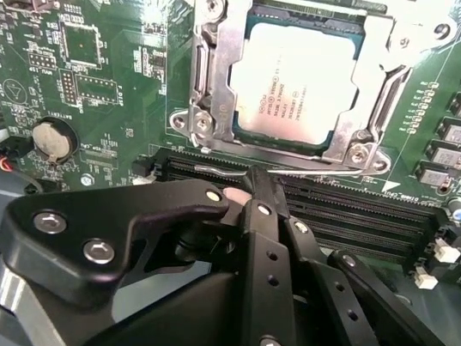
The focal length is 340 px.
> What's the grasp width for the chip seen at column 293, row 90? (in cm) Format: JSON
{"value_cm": 4.9}
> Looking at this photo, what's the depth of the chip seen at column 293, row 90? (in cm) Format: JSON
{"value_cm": 13.5}
